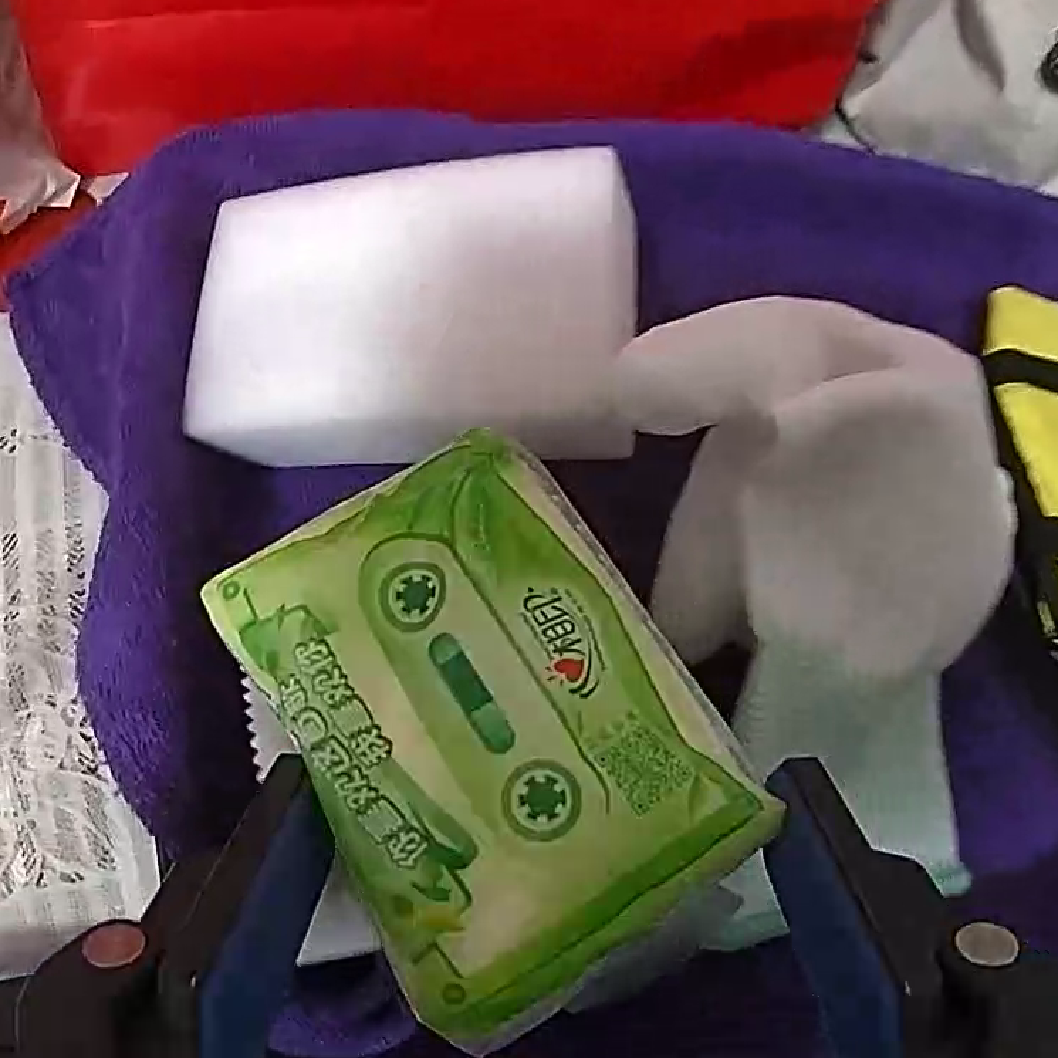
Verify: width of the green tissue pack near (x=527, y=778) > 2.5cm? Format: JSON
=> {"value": true}
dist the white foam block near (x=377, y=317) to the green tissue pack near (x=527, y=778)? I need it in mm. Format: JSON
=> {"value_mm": 83}
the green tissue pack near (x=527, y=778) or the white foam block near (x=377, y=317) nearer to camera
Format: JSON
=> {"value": "green tissue pack"}
